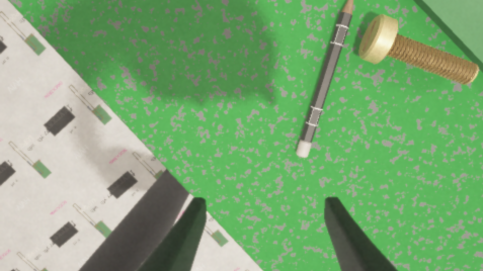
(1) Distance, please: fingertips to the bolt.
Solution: 15.5 centimeters
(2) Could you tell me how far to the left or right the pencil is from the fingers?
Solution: 4.4 centimeters right
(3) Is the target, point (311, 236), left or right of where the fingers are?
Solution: Right
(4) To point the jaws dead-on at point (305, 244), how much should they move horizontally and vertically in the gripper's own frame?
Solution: 3.4 centimeters right, 9.3 centimeters down
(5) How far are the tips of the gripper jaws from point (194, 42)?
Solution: 15.1 centimeters
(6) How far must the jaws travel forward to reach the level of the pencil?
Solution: 11.9 centimeters
